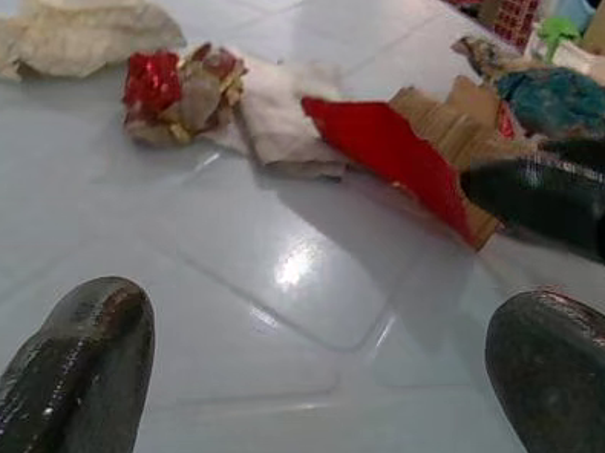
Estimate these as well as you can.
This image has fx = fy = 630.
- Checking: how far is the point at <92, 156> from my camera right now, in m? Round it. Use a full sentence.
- The camera sees the point at <92, 156> at a depth of 0.28 m.
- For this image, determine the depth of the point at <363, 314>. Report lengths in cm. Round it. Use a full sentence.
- The depth of the point at <363, 314> is 22 cm.
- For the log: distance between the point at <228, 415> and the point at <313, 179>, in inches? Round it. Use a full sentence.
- Between the point at <228, 415> and the point at <313, 179>, the distance is 6 in.
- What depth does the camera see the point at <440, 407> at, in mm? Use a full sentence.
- The distance between the lens and the point at <440, 407> is 184 mm.
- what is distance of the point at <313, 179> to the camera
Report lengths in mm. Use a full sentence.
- From the lens, the point at <313, 179> is about 292 mm away.
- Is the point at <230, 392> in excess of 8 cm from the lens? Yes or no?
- yes
